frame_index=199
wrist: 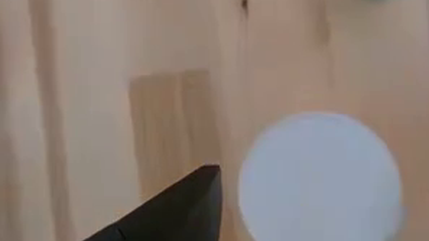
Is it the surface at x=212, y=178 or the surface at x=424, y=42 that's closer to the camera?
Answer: The surface at x=212, y=178
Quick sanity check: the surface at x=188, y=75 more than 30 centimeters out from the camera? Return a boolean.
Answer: False
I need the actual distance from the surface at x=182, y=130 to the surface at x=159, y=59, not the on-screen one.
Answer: 3.3 centimeters
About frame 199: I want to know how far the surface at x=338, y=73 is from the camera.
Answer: 18.9 centimeters
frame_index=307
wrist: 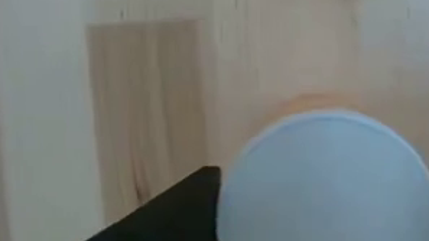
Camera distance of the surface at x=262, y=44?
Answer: 15.5 centimeters
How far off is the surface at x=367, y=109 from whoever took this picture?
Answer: 15.3 centimeters
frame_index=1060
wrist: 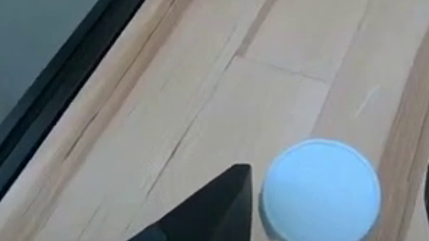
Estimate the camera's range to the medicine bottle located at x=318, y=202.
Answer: 10.2 centimeters
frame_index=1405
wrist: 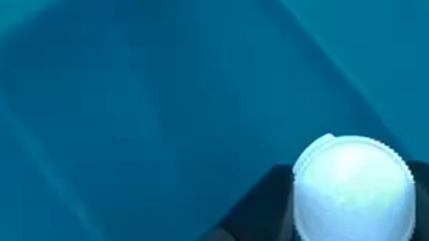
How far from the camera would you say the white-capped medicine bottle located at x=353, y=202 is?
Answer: 8.8 centimeters
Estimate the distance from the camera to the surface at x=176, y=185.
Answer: 18.0 centimeters
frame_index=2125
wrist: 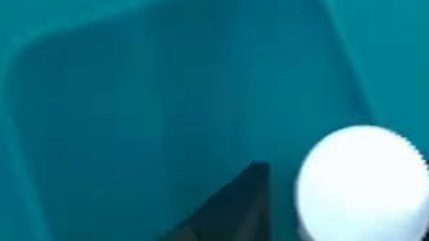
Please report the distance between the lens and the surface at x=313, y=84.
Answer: 15.8 centimeters
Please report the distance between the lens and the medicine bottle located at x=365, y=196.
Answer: 8.7 centimeters
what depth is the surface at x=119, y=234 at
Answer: 14.7 centimeters
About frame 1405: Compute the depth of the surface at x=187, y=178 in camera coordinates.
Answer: 18.0 centimeters
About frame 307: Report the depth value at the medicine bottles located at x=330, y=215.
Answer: 9.6 centimeters
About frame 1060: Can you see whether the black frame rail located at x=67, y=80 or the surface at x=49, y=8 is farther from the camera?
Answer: The surface at x=49, y=8
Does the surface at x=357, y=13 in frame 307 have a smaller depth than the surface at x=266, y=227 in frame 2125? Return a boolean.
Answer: False
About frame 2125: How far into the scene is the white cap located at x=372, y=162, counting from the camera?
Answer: 8.8 centimeters
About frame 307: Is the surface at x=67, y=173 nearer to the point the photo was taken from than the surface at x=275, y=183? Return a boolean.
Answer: False
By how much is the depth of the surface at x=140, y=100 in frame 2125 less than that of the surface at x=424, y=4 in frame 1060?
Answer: 4.4 centimeters
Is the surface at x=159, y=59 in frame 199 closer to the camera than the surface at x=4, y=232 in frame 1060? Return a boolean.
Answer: False
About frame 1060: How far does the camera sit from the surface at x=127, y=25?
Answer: 22.1 centimeters
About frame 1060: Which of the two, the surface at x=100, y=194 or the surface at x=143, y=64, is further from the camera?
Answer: The surface at x=143, y=64
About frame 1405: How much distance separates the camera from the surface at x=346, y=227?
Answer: 8.7 centimeters
